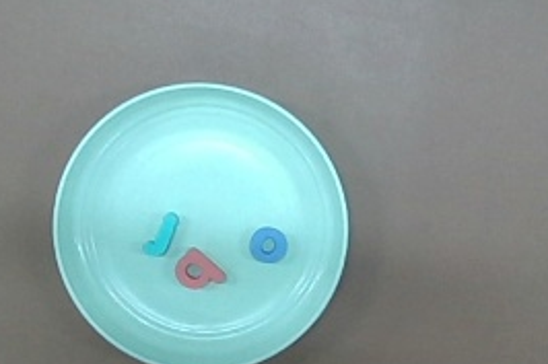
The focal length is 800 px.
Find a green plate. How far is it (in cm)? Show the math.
Pixel: (213, 157)
Opposite edges: (97, 124), (304, 331)
Size in pixels = √((304 - 97)² + (331 - 124)²) = 293 px
True size ≈ 19.9 cm
Depth = focal length × true size / size in pixels = 800 × 19.9 / 293 = 54.3 cm
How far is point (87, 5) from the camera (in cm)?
55.1
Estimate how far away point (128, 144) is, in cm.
55.1
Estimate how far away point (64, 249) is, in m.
0.544
